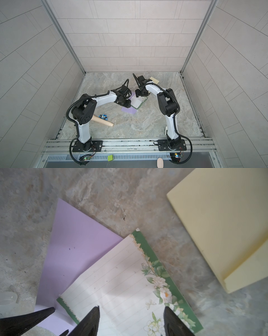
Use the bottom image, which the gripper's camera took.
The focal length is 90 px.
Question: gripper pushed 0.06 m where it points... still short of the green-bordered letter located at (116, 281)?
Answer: no

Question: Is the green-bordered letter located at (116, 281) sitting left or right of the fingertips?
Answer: Looks like left.

